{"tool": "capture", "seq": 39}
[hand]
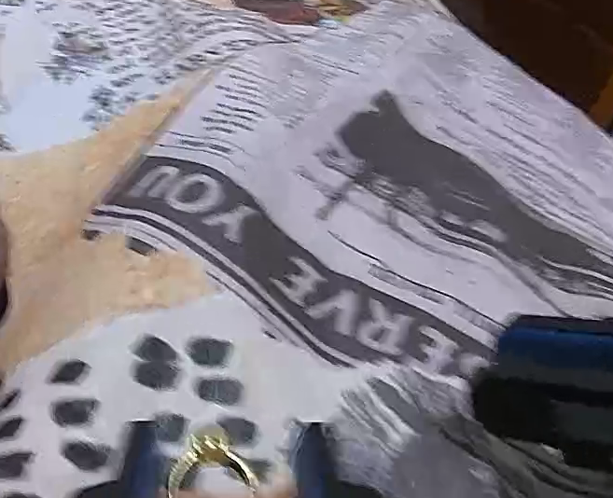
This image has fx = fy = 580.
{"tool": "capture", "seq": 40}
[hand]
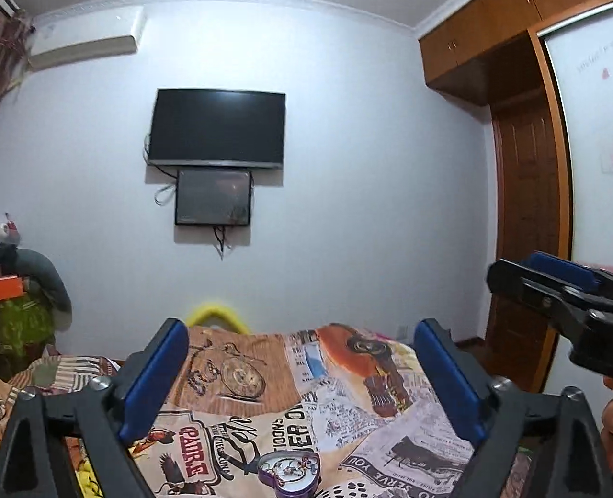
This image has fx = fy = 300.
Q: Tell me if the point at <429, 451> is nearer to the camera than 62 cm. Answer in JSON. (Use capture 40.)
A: {"estimate": true}
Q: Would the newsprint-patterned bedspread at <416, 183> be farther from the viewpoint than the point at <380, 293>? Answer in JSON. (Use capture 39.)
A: {"estimate": true}
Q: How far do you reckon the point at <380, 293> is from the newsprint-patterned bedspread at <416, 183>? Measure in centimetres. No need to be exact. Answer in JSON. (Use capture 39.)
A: {"estimate_cm": 7}
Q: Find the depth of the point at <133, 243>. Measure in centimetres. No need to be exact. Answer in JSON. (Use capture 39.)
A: {"estimate_cm": 15}
